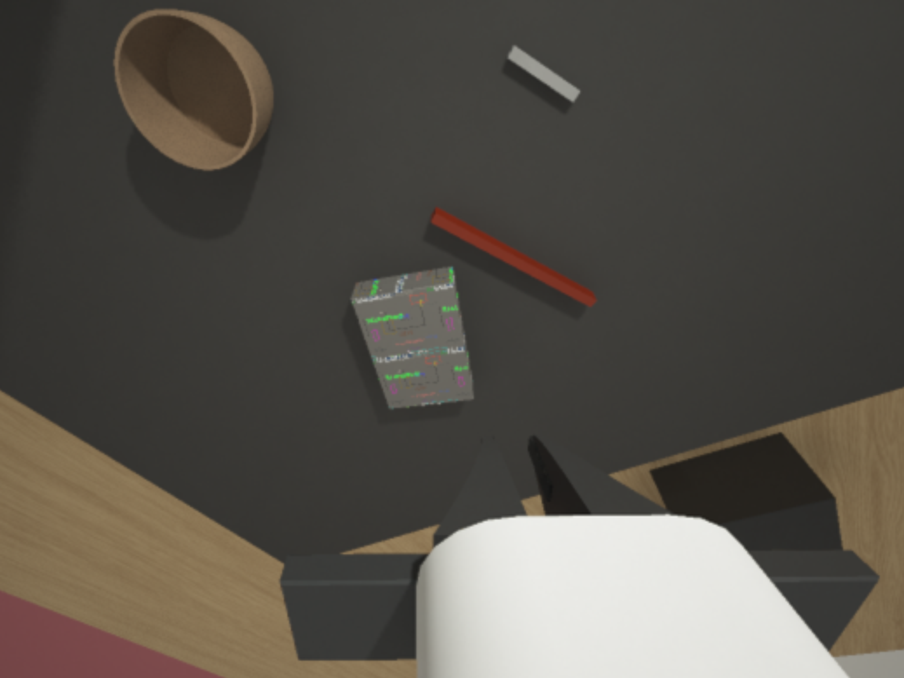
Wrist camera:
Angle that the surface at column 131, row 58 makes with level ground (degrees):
88 deg
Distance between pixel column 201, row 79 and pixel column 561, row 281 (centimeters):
35.8 cm
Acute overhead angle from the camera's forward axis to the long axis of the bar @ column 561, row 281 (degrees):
58 deg
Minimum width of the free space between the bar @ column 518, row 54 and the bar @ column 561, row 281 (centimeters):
12.5 cm
